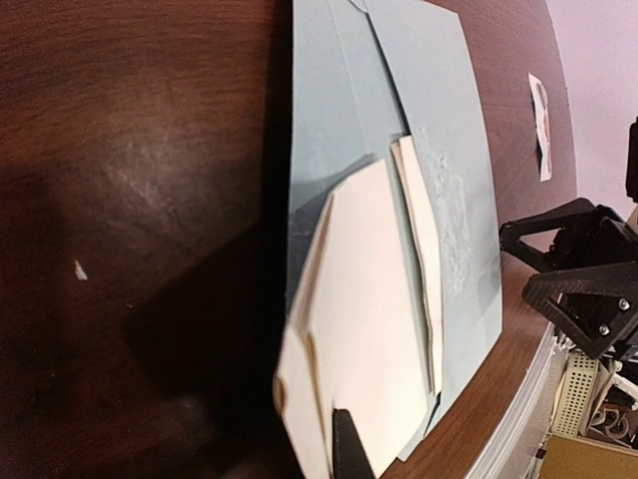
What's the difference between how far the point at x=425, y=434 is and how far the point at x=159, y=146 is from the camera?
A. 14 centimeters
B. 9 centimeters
B.
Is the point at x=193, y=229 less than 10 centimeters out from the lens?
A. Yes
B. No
A.
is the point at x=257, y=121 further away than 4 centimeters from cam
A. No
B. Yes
B.
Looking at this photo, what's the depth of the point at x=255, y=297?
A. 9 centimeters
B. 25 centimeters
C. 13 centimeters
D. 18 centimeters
A.
